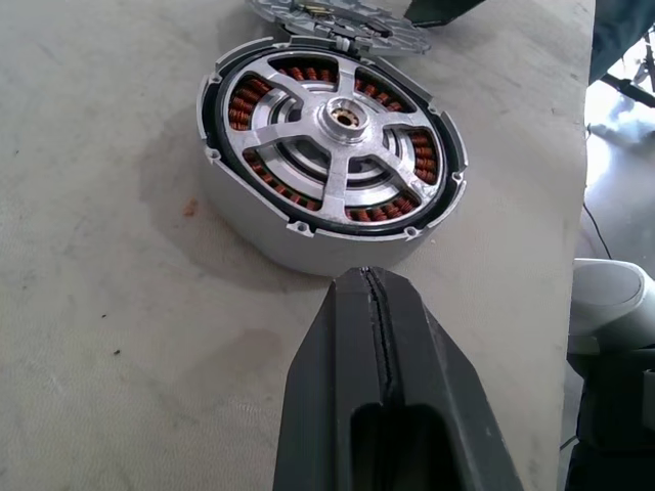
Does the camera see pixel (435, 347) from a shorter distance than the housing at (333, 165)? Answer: yes
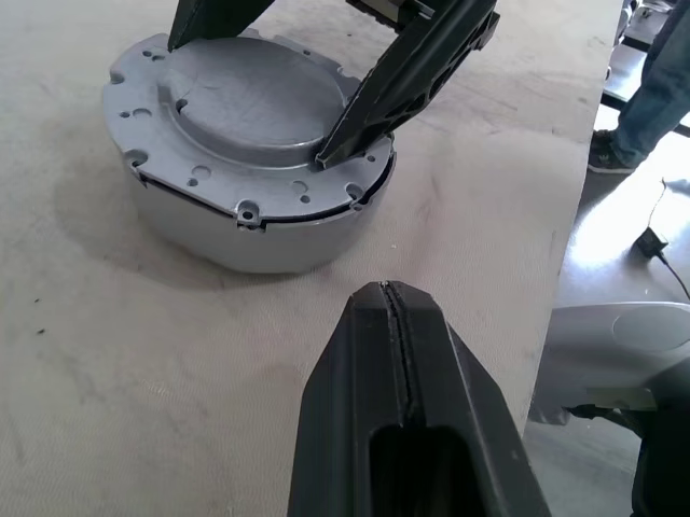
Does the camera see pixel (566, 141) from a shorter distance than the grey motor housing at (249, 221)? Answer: no
